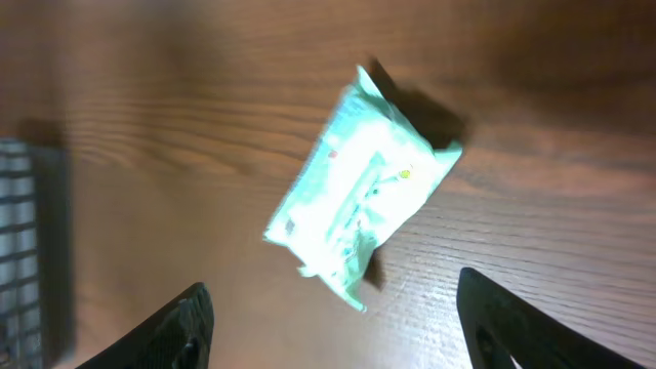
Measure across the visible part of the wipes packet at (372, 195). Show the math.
Real size ≈ 6.6 cm
Opposite edges: (309, 157), (407, 217)
Size in pixels = √((407 − 309)² + (217 − 157)²) = 115 px
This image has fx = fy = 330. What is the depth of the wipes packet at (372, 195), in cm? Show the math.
Depth = focal length × real size ÷ size in pixels = 330 × 6.6 ÷ 115 = 18.9 cm
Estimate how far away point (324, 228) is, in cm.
18.6
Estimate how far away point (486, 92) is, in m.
0.17
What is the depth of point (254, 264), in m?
0.27
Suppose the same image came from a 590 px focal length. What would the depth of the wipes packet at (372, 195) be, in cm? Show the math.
Depth = focal length × real size ÷ size in pixels = 590 × 6.6 ÷ 115 = 33.9 cm
